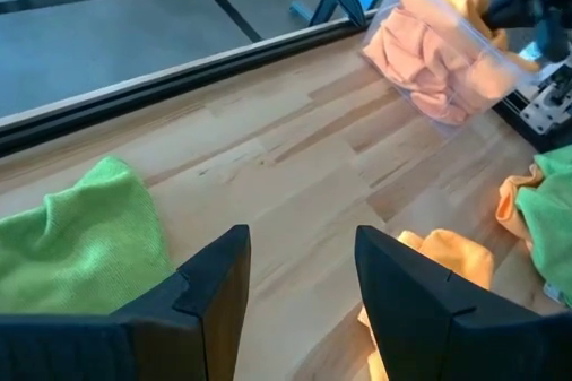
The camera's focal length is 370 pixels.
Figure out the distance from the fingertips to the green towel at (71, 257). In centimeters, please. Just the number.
26.9
